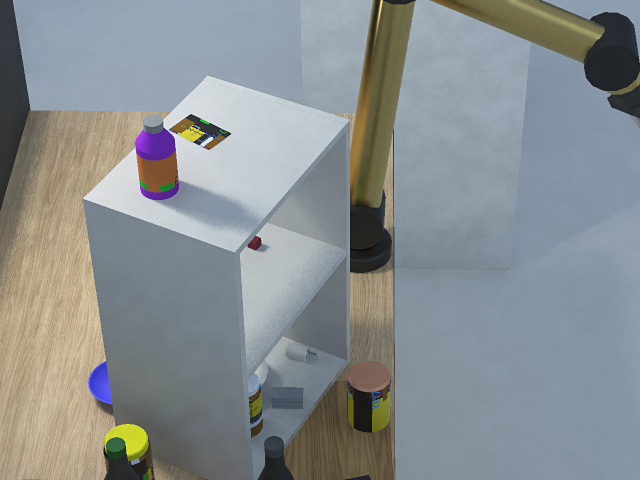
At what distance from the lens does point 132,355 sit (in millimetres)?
2562

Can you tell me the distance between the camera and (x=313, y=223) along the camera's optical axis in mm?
2688

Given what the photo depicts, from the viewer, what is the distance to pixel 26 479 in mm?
2654

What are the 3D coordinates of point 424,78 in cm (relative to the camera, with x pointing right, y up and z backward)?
(24.9, 38.5, -378.0)

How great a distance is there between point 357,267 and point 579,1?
7.831ft

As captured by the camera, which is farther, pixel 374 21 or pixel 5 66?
pixel 5 66

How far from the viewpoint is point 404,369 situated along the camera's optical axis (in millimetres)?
3901

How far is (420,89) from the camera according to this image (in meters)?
3.80

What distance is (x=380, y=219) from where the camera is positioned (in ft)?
9.80

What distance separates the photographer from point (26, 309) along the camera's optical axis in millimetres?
2995

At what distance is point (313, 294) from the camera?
2.62 meters

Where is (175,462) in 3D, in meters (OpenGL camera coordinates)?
(-0.245, -0.377, -2.689)

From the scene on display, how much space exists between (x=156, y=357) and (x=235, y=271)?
0.30 metres

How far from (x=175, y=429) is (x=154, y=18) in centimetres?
269.6

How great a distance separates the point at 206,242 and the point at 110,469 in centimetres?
41.3

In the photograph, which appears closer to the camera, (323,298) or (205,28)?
(323,298)

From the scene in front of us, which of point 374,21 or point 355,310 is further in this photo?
point 355,310
